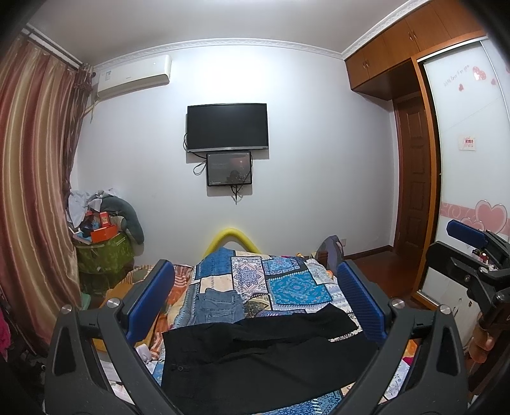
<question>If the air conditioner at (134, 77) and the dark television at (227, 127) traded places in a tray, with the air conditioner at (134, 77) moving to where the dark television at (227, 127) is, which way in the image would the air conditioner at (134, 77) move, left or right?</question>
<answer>right</answer>
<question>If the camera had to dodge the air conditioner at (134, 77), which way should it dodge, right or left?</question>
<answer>right</answer>
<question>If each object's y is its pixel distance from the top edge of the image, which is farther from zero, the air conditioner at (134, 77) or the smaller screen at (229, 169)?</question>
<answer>the smaller screen</answer>
